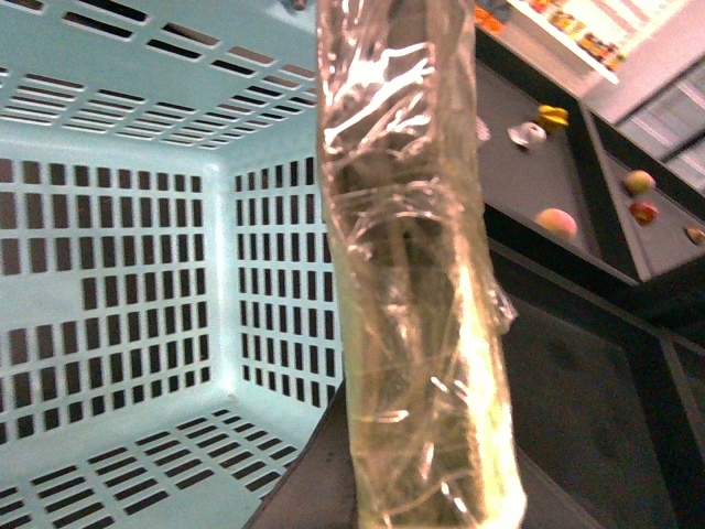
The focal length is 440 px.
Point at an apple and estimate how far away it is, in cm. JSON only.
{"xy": [556, 220], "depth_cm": 96.1}
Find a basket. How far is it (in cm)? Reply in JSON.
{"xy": [172, 371], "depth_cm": 34.1}
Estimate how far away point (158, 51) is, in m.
0.180
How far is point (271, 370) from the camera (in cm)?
33.8
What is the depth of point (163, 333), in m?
0.336
